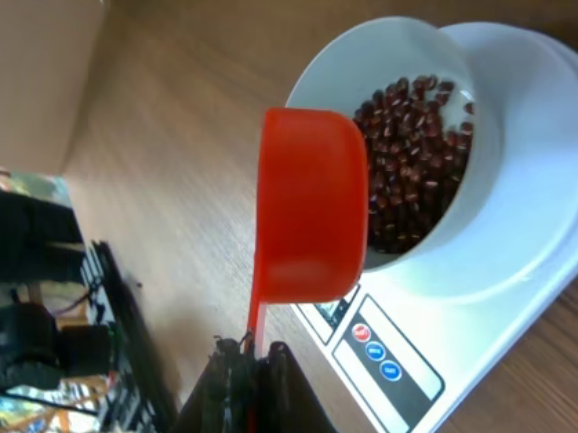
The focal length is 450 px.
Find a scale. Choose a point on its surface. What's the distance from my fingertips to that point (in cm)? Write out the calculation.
Where the fingertips would meet: at (260, 363), depth ~ 9.5 cm
Scale: at (440, 308), depth ~ 23.2 cm
Ahead = object depth - fingertip depth = 23.2 - 9.5 = 13.7 cm
Right of the fingertips ~ 9.4 cm
Down from the fingertips ~ 2.2 cm
Straight-line distance = sqrt(ahead**2 + right**2 + down**2) = sqrt(13.7**2 + 9.4**2 + 2.2**2) = 16.8 cm
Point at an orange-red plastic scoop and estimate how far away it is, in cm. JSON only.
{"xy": [312, 214], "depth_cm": 10.1}
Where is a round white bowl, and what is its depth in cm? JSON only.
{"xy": [389, 48], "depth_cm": 22.4}
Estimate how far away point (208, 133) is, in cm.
49.4
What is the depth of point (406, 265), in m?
0.23
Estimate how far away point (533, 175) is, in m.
0.19
